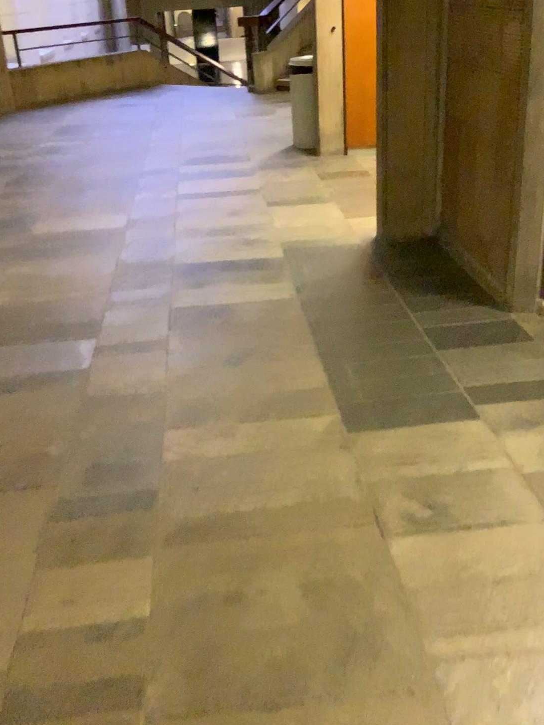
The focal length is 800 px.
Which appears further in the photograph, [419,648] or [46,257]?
[46,257]

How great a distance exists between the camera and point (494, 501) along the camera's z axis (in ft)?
7.38

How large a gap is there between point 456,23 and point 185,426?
2.39m

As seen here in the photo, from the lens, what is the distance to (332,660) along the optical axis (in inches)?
70.1

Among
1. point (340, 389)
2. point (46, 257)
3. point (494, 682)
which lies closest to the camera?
point (494, 682)

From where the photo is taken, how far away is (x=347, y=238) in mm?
4496

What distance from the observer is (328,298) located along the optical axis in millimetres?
3700

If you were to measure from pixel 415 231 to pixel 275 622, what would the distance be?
2933 mm

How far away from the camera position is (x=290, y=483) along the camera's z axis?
94.1 inches

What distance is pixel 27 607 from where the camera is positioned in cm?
198

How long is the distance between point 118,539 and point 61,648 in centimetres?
39

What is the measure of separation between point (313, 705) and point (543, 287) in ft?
7.22

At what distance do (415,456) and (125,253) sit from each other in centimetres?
249

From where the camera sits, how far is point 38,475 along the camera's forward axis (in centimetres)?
251

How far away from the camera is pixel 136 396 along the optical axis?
9.58 ft

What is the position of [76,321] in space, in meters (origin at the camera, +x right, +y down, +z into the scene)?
(-0.88, -0.19, 3.60)

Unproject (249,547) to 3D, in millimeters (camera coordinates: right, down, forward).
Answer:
(-59, 483, 2135)

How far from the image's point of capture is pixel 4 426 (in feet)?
9.18

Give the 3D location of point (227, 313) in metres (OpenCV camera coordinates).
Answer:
(-0.20, -0.22, 3.59)

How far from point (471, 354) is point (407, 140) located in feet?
5.20

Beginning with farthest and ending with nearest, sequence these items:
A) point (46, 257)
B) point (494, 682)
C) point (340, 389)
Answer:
point (46, 257)
point (340, 389)
point (494, 682)

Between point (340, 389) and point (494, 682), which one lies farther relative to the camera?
point (340, 389)
